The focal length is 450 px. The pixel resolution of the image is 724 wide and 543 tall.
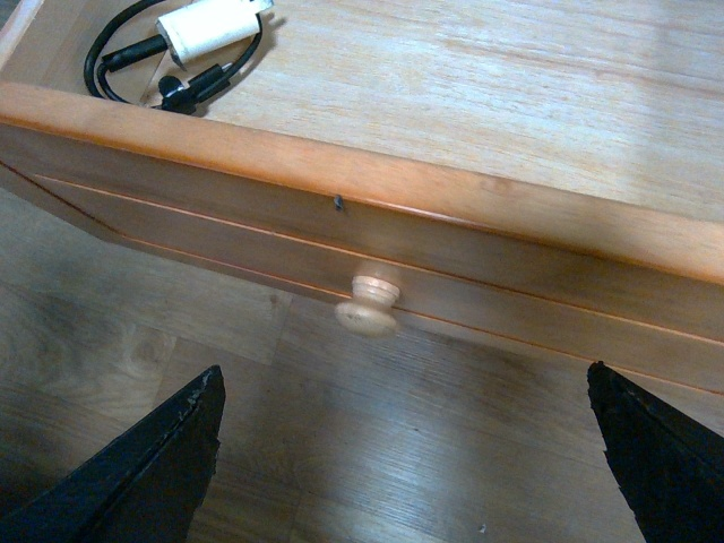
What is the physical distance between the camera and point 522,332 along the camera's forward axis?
172 mm

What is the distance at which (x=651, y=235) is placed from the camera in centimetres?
9.3

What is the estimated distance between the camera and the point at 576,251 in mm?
96

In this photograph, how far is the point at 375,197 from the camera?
4.03 inches

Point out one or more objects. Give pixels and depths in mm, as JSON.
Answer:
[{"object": "knob", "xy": [368, 307], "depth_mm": 157}, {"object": "charger", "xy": [214, 29], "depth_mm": 229}, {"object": "drawer", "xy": [474, 198], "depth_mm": 99}]

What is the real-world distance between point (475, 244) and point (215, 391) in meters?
0.068

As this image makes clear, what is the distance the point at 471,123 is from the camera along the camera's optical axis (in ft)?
0.735

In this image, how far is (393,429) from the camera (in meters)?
0.469

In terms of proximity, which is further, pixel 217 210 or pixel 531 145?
pixel 531 145

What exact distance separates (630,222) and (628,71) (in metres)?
0.175

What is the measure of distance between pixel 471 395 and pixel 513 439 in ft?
0.191

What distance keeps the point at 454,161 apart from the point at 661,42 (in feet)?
0.403

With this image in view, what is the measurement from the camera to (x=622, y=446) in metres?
0.087

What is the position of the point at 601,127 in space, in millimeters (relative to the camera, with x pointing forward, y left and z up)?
(215, -115, 72)

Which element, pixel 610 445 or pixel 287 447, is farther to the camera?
pixel 287 447

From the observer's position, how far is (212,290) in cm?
54.7

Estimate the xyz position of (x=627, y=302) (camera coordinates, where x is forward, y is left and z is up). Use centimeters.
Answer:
(11.3, -6.7, -0.7)
